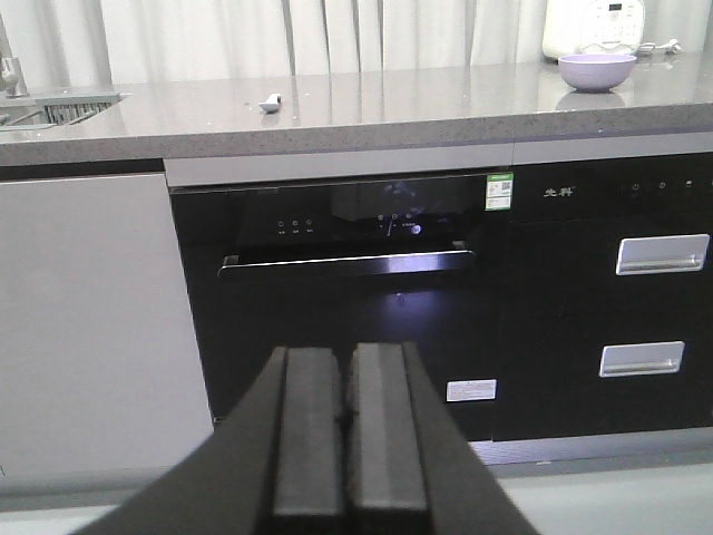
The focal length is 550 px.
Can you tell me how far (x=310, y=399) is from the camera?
92mm

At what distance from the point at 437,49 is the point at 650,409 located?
0.99 meters

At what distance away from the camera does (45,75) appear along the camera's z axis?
1.48 metres

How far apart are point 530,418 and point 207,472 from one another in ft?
4.01

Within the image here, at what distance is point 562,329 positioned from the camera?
108.2 cm

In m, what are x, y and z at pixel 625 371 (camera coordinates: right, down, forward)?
(0.573, 0.263, 1.134)

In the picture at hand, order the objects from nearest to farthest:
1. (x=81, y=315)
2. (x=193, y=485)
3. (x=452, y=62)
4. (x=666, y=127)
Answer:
(x=193, y=485) → (x=666, y=127) → (x=81, y=315) → (x=452, y=62)

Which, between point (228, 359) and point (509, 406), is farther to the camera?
point (509, 406)

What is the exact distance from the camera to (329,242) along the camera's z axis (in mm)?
974

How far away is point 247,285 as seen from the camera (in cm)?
99.7

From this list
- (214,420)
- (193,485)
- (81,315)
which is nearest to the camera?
(193,485)

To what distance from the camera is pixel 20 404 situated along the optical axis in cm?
109.1

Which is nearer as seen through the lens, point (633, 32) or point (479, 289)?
point (479, 289)

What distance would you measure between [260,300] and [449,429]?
0.94m

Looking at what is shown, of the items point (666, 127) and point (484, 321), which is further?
point (484, 321)

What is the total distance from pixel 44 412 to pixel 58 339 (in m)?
0.18

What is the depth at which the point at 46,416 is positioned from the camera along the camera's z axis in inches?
43.53

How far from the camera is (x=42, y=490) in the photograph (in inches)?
46.68

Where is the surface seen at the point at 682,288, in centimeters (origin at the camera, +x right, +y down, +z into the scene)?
(64.3, 8.7, 106.0)

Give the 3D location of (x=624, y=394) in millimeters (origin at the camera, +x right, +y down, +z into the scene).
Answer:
(583, 315, 1158)

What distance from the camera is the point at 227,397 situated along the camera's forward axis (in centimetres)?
109.4

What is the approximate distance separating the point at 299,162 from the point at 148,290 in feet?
1.19

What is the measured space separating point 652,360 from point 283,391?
4.036 feet
